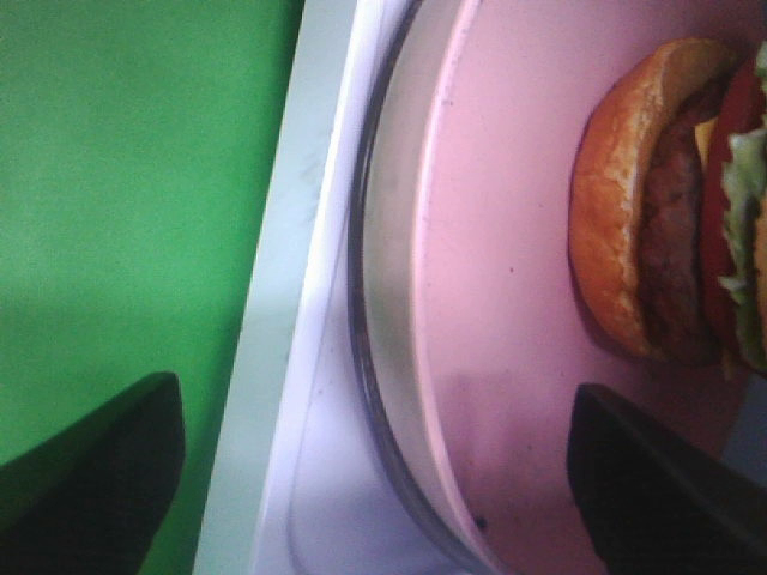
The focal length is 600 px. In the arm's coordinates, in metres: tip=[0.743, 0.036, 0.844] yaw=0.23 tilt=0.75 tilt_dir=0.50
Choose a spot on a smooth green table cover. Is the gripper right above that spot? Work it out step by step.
Smooth green table cover: pixel (142, 104)
Going straight down, the gripper lands at: (384, 422)
Gap right in the image: about -0.013 m
Gap up in the image: about 0.065 m
Image right, in the arm's axes = (cos(yaw), sin(yaw)) = (cos(0.23), sin(0.23)) = (0.974, 0.228)
Image up, in the arm's axes = (-sin(yaw), cos(yaw)) = (-0.228, 0.974)
Move = gap right * image right + gap up * image up = -0.013 * (0.974, 0.228) + 0.065 * (-0.228, 0.974) = (-0.027, 0.060) m
New position = tip + move = (0.743, 0.036) + (-0.027, 0.060) = (0.716, 0.096) m
Distance to move = sqrt((-0.027)^2 + 0.060^2) = 0.066 m
Lined up (within 0.02 m)? 0.066 >= 0.02, so no
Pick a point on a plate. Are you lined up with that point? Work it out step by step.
Plate: pixel (477, 334)
Going straight down, the gripper lands at: (384, 422)
Gap right in the image: about 0.056 m
Gap up in the image: about 0.002 m
Image right, in the arm's axes = (cos(yaw), sin(yaw)) = (cos(0.23), sin(0.23)) = (0.974, 0.228)
Image up, in the arm's axes = (-sin(yaw), cos(yaw)) = (-0.228, 0.974)
Move = gap right * image right + gap up * image up = 0.056 * (0.974, 0.228) + 0.002 * (-0.228, 0.974) = (0.054, 0.015) m
New position = tip + move = (0.743, 0.036) + (0.054, 0.015) = (0.797, 0.051) m
Distance to move = sqrt(0.054^2 + 0.015^2) = 0.056 m
Lined up (within 0.02 m)? 0.056 >= 0.02, so no
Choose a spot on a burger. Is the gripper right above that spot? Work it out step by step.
Burger: pixel (669, 206)
Going straight down, the gripper lands at: (384, 422)
Gap right in the image: about 0.101 m
Gap up in the image: about 0.038 m
Image right, in the arm's axes = (cos(yaw), sin(yaw)) = (cos(0.23), sin(0.23)) = (0.974, 0.228)
Image up, in the arm's axes = (-sin(yaw), cos(yaw)) = (-0.228, 0.974)
Move = gap right * image right + gap up * image up = 0.101 * (0.974, 0.228) + 0.038 * (-0.228, 0.974) = (0.090, 0.060) m
New position = tip + move = (0.743, 0.036) + (0.090, 0.060) = (0.833, 0.096) m
Distance to move = sqrt(0.090^2 + 0.060^2) = 0.108 m
Lined up (within 0.02 m)? 0.108 >= 0.02, so no
